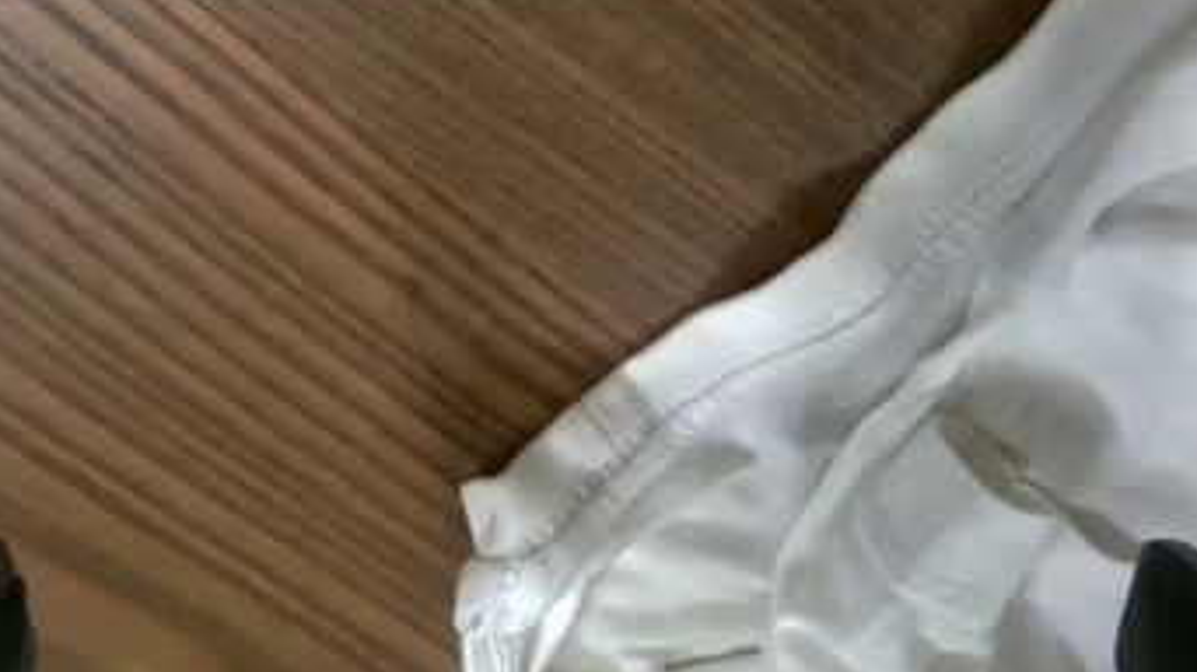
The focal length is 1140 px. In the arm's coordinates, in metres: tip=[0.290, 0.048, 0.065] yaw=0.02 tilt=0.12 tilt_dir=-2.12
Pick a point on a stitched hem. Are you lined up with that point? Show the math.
Stitched hem: pixel (866, 278)
Spot straight below the gripper: (616, 141)
Error right in the picture ≈ 0.037 m
Error up in the picture ≈ -0.018 m
Picture right, in the arm's axes = (cos(yaw), sin(yaw)) = (cos(0.02), sin(0.02)) = (1.000, 0.020)
Picture up, in the arm's axes = (-sin(yaw), cos(yaw)) = (-0.020, 1.000)
Move = error right × picture right + error up × picture up = 0.037 × (1.000, 0.020) + (-0.018) × (-0.020, 1.000) = (0.037, -0.017) m
Goal = tip + move = (0.290, 0.048) + (0.037, -0.017) = (0.327, 0.031) m
Distance to move = √(0.037² + (-0.017)²) = 0.041 m
Lined up (within 0.02 m)? 0.041 ≥ 0.02, so no
